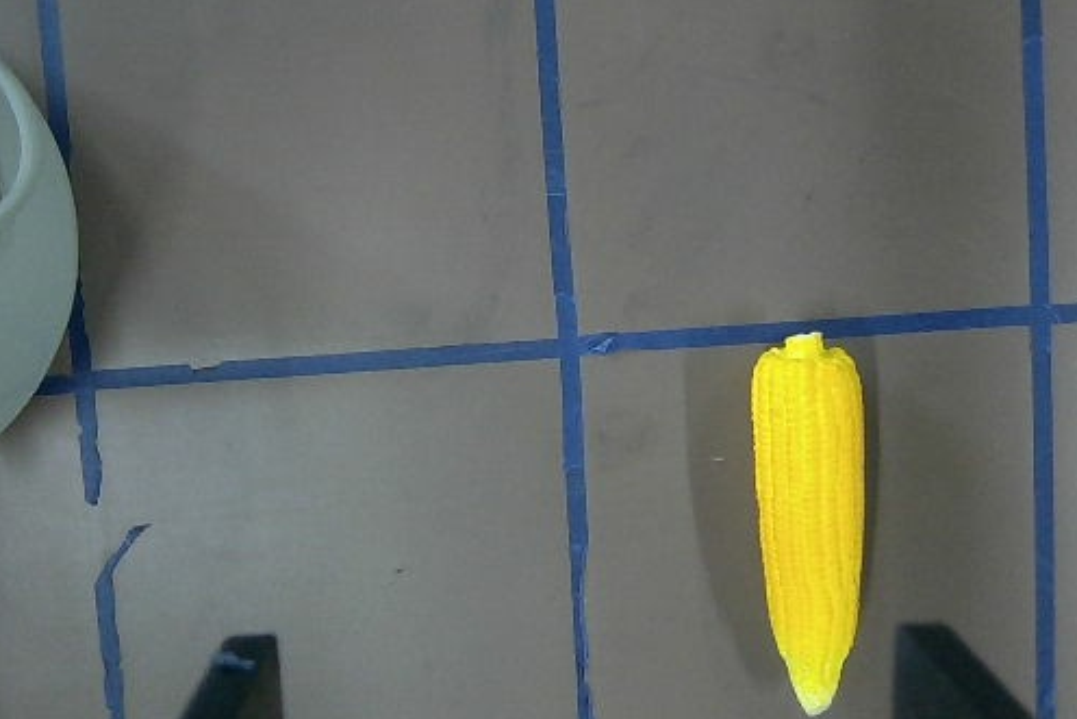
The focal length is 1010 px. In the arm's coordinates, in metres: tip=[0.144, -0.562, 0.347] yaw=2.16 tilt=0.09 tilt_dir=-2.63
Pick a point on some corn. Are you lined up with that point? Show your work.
Corn: pixel (808, 394)
Going straight down, the gripper lands at: (533, 391)
Gap right in the image ≈ 0.125 m
Gap up in the image ≈ 0.002 m
Image right, in the arm's axes = (cos(yaw), sin(yaw)) = (cos(2.16), sin(2.16)) = (-0.556, 0.831)
Image up, in the arm's axes = (-sin(yaw), cos(yaw)) = (-0.831, -0.556)
Move = gap right · image right + gap up · image up = 0.125 · (-0.556, 0.831) + 0.002 · (-0.831, -0.556) = (-0.071, 0.103) m
Goal = tip + move = (0.144, -0.562) + (-0.071, 0.103) = (0.073, -0.459) m
Distance to move = √((-0.071)² + 0.103²) = 0.125 m
Lined up (within 0.02 m)? 0.125 ≥ 0.02, so no
